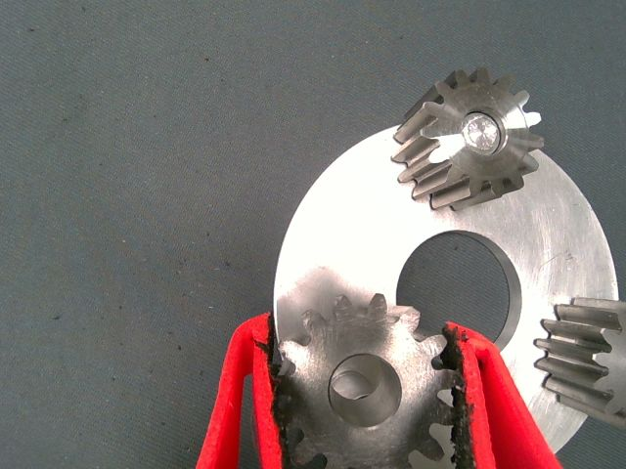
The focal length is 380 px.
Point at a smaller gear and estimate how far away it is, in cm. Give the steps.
Position in the image: (583, 362)
Edge pixels: (580, 298), (580, 409)
Size in pixels = 409 - 298 = 111 px
Physical size ≈ 4.1 cm
Depth = focal length * physical size / size in pixels = 380 * 4.1 / 111 = 14.0 cm
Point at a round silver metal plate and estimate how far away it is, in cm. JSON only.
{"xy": [357, 227], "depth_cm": 14.1}
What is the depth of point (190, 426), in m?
0.133
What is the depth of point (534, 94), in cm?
16.7
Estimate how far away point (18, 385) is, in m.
0.125
